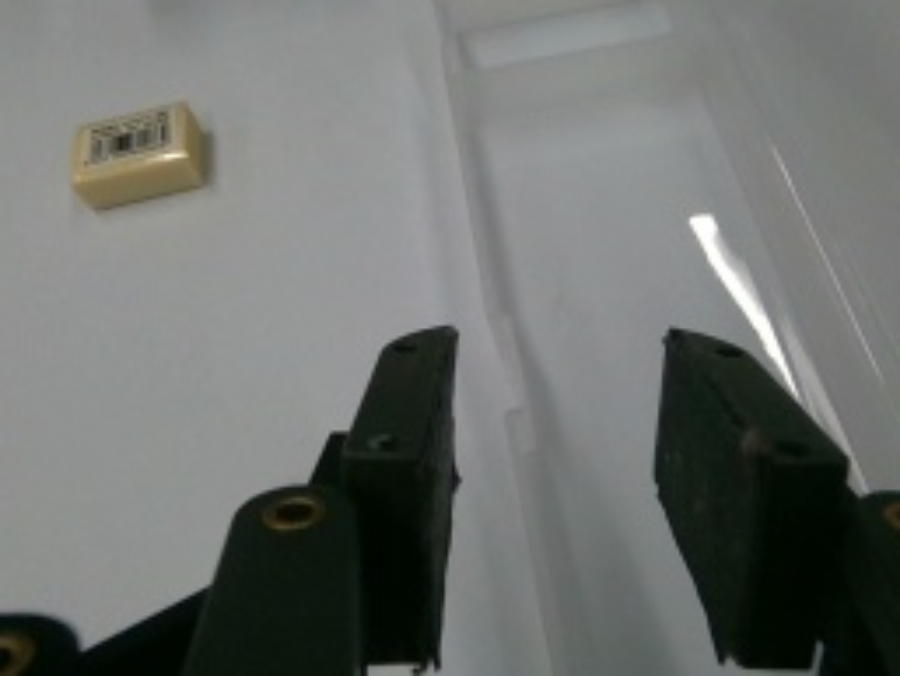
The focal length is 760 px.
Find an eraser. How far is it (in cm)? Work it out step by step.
Pixel: (141, 148)
Endpoints: (75, 170), (201, 142)
Size in pixels = sqrt((201 - 75)**2 + (170 - 142)**2) = 129 px
Physical size ~ 3.4 cm
Depth = focal length * physical size / size in pixels = 760 * 3.4 / 129 = 20.0 cm
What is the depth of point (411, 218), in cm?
20.0
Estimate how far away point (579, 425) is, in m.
0.165
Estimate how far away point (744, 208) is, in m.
0.189
